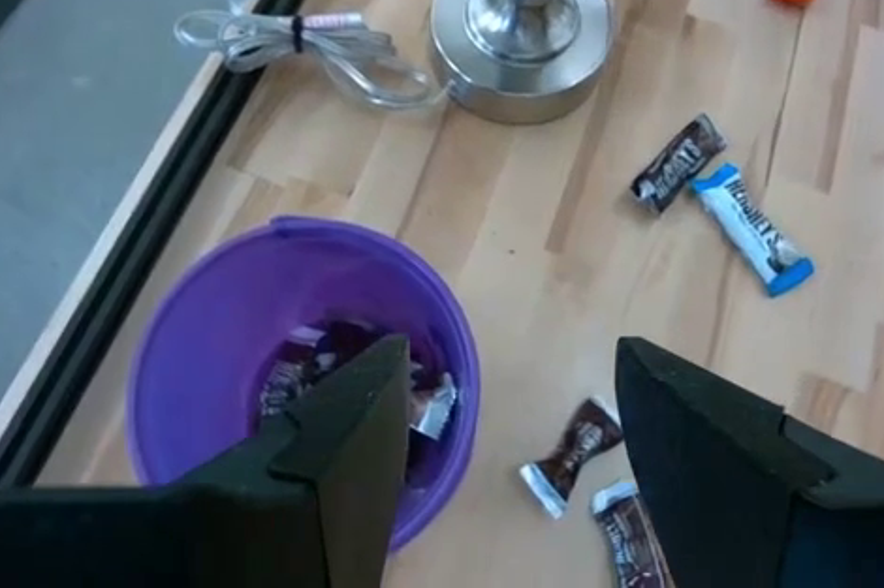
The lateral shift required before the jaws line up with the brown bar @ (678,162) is 0.134 m to the right.
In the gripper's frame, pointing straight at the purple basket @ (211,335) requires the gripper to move down.
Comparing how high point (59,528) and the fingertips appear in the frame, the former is lower.
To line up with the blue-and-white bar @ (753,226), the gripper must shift right.
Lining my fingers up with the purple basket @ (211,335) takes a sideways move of 0.133 m to the left.
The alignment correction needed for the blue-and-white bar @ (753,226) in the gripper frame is 0.179 m to the right and 0.061 m down.
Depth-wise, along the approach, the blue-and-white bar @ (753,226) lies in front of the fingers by 0.280 m.
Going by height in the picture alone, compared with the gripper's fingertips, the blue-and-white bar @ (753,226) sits higher.
